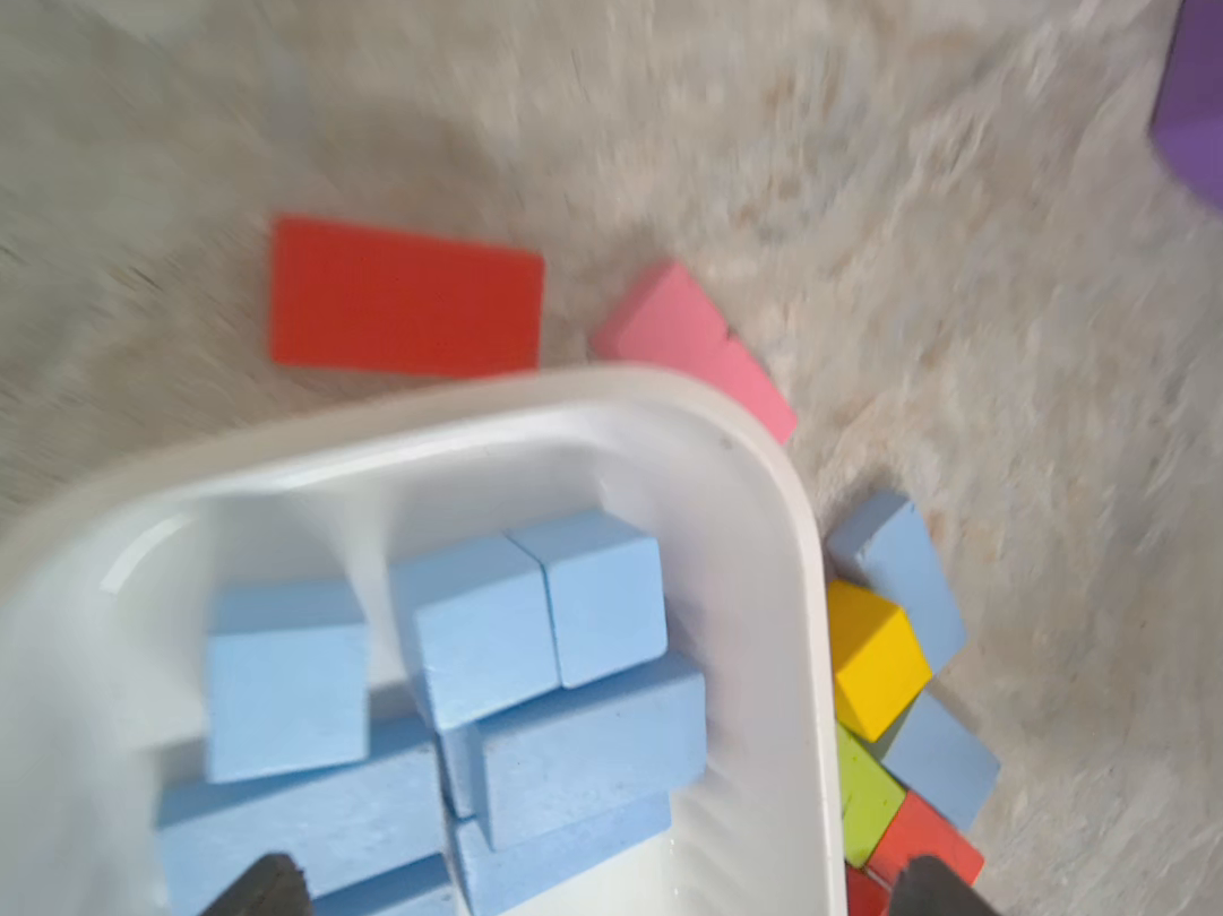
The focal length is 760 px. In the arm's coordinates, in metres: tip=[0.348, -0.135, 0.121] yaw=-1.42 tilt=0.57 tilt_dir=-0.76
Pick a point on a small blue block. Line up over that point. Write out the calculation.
Small blue block: at (471, 605)
Where the gripper would land: (444, 665)
Gap right in the image: about 0.007 m
Gap up in the image: about 0.011 m
Image right, in the arm's axes = (cos(yaw), sin(yaw)) = (cos(-1.42), sin(-1.42)) = (0.150, -0.989)
Image up, in the arm's axes = (-sin(yaw), cos(yaw)) = (0.989, 0.150)
Move = gap right * image right + gap up * image up = 0.007 * (0.150, -0.989) + 0.011 * (0.989, 0.150) = (0.012, -0.005) m
Target = tip + move = (0.348, -0.135) + (0.012, -0.005) = (0.360, -0.140) m
Length of the move = sqrt(0.012^2 + (-0.005)^2) = 0.013 m
Lined up before the move (within 0.02 m)? 0.013 < 0.02, so yes
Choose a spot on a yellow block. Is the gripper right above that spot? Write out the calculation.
Yellow block: at (878, 666)
Where the gripper would land: (444, 665)
Gap right in the image: about 0.132 m
Gap up in the image: about -0.026 m
Image right, in the arm's axes = (cos(yaw), sin(yaw)) = (cos(-1.42), sin(-1.42)) = (0.150, -0.989)
Image up, in the arm's axes = (-sin(yaw), cos(yaw)) = (0.989, 0.150)
Move = gap right * image right + gap up * image up = 0.132 * (0.150, -0.989) + (-0.026) * (0.989, 0.150) = (-0.006, -0.134) m
Target = tip + move = (0.348, -0.135) + (-0.006, -0.134) = (0.342, -0.269) m
Length of the move = sqrt((-0.006)^2 + (-0.134)^2) = 0.134 m
Lined up (within 0.02 m)? 0.134 >= 0.02, so no
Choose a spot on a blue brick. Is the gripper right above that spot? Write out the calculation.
Blue brick: at (878, 544)
Where the gripper would land: (444, 665)
Gap right in the image: about 0.140 m
Gap up in the image: about 0.006 m
Image right, in the arm's axes = (cos(yaw), sin(yaw)) = (cos(-1.42), sin(-1.42)) = (0.150, -0.989)
Image up, in the arm's axes = (-sin(yaw), cos(yaw)) = (0.989, 0.150)
Move = gap right * image right + gap up * image up = 0.140 * (0.150, -0.989) + 0.006 * (0.989, 0.150) = (0.027, -0.138) m
Target = tip + move = (0.348, -0.135) + (0.027, -0.138) = (0.375, -0.273) m
Length of the move = sqrt(0.027^2 + (-0.138)^2) = 0.141 m
Lined up (within 0.02 m)? 0.141 >= 0.02, so no
